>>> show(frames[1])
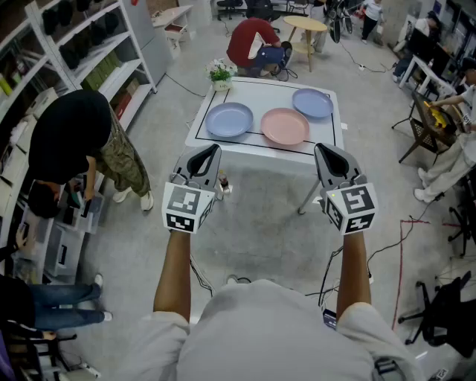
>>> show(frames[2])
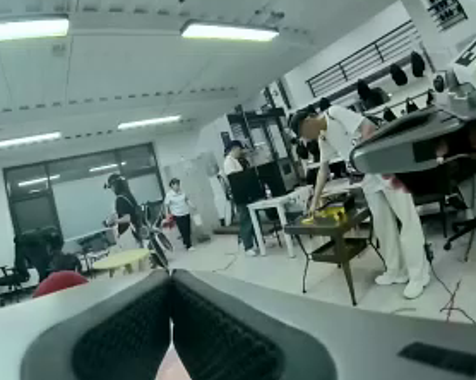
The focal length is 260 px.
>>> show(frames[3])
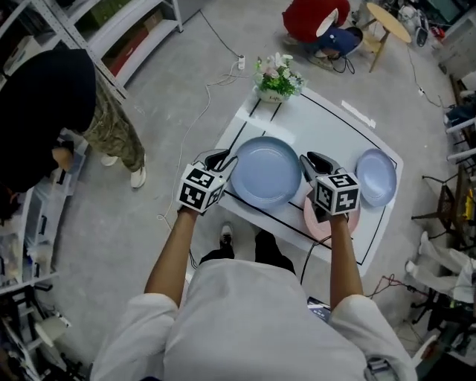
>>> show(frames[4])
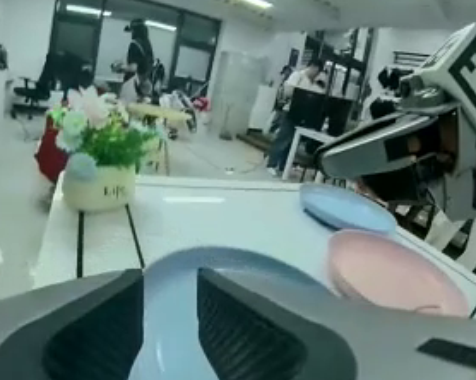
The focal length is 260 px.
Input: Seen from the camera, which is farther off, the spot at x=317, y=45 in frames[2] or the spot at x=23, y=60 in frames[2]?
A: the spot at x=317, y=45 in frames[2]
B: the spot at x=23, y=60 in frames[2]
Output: A
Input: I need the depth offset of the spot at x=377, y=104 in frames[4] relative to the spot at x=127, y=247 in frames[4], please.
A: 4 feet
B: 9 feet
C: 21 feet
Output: B
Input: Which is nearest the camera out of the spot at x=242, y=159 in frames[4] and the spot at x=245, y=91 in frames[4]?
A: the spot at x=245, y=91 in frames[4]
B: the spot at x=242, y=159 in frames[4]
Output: B
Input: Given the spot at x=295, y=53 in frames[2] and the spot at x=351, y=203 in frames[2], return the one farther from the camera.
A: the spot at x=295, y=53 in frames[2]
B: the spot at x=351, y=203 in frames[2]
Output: A
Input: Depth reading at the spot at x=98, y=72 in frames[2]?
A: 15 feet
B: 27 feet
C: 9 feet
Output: C
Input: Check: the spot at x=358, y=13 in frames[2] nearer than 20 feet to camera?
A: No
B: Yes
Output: B
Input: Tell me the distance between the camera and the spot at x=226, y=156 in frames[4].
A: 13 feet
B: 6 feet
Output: A
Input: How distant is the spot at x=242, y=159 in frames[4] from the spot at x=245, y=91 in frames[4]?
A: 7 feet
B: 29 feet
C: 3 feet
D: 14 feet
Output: A
